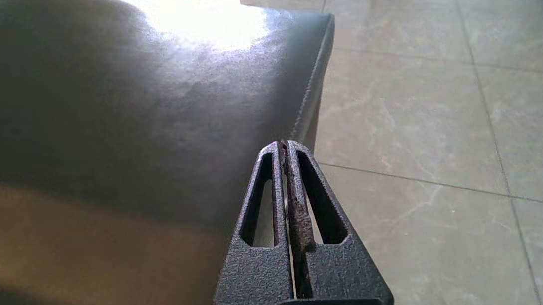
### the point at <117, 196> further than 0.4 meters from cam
No

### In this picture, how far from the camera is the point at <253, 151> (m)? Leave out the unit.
0.215

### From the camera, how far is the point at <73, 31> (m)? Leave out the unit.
0.318

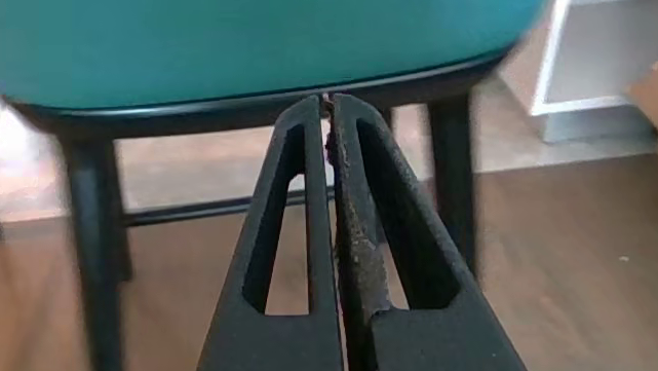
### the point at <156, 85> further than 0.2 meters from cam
Yes

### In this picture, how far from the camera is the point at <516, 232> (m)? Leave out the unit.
1.061

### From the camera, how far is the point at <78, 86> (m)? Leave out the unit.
0.331

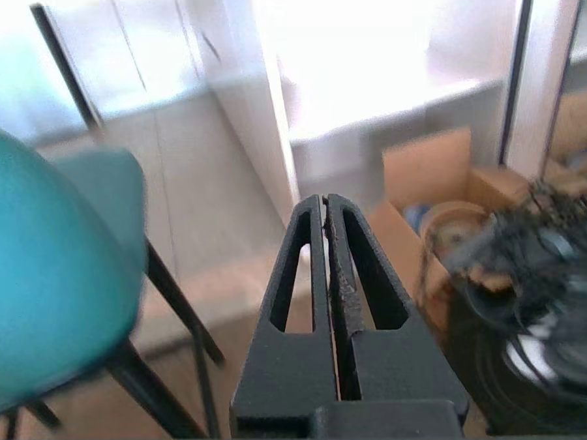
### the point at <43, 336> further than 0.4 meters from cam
No

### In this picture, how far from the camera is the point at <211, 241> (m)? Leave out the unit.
1.369

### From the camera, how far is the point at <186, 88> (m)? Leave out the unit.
2.488

